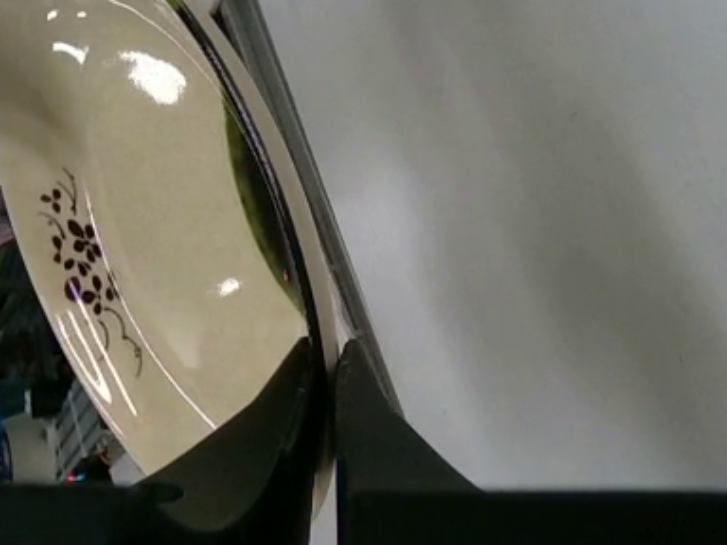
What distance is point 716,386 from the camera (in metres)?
0.310

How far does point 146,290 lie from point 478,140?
24.4 centimetres

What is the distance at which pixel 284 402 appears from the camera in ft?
0.349

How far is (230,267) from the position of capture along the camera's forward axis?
0.181 metres

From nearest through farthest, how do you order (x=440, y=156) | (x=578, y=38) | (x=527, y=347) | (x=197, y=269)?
(x=197, y=269), (x=578, y=38), (x=527, y=347), (x=440, y=156)

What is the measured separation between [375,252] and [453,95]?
0.120m

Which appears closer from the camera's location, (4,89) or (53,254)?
(4,89)

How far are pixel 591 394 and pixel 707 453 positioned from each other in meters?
0.061

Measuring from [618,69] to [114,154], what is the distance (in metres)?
0.236

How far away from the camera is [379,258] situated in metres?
0.489

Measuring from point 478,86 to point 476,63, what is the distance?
13 millimetres

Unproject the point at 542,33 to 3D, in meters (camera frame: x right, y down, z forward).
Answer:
(0.089, -0.120, 0.369)

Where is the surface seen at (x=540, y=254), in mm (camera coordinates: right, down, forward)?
(91, -9, 381)

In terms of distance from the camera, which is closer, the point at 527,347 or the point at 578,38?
the point at 578,38

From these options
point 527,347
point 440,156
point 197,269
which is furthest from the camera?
point 440,156

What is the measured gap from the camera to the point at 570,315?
368 mm

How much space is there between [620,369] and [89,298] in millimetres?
240

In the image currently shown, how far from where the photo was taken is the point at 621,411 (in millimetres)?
348

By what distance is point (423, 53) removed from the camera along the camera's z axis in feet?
1.442

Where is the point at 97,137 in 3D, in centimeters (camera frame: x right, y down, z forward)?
(-7.3, -3.7, 20.2)

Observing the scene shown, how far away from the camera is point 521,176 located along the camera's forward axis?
0.386m

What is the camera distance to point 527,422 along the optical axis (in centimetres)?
39.7

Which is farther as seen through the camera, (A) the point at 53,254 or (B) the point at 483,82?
(B) the point at 483,82
